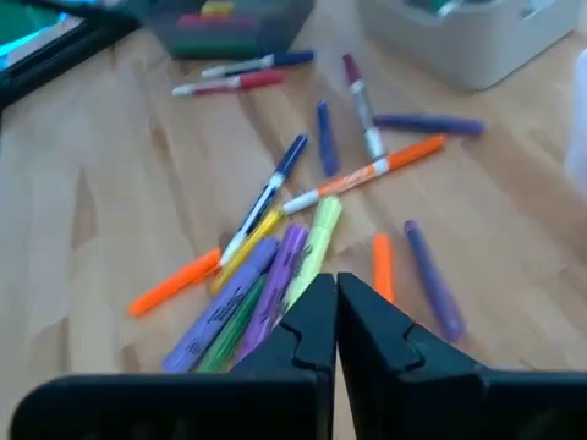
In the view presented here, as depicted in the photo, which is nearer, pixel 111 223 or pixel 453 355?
pixel 453 355

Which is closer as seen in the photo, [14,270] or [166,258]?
[166,258]

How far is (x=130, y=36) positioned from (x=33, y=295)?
0.404 meters

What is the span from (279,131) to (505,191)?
0.203 metres

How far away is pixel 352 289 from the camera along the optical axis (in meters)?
0.092

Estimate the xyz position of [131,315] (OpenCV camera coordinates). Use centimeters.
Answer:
(-13.1, 7.8, 32.4)

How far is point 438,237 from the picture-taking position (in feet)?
0.895

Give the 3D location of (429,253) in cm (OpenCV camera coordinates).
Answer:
(9.3, 2.3, 26.8)

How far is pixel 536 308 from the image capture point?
230 mm

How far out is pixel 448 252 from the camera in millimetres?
265

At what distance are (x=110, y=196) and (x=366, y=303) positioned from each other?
0.389 m

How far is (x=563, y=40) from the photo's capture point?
1.059 ft

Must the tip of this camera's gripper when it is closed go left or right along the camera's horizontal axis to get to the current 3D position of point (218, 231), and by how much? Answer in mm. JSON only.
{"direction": "left", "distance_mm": 76}

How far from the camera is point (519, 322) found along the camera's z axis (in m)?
0.229

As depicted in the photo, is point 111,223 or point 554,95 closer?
point 554,95

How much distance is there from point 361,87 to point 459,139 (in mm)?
104

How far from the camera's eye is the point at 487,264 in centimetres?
25.2

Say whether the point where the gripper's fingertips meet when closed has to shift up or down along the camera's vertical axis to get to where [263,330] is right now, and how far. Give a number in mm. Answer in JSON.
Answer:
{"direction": "down", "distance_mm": 56}

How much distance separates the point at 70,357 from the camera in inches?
12.71

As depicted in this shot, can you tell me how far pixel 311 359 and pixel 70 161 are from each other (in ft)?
1.620

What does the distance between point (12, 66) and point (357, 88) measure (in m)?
0.561

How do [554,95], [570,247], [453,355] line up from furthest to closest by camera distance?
[554,95] → [570,247] → [453,355]

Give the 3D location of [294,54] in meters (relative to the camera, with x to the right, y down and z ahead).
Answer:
(0.001, -0.177, 0.424)

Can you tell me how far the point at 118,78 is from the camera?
53.5cm

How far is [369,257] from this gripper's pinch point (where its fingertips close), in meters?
0.178

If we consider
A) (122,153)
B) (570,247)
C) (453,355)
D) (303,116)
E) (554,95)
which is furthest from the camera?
(122,153)

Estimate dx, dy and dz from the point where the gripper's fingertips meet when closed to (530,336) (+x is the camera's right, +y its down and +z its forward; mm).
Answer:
(123, 48, 115)
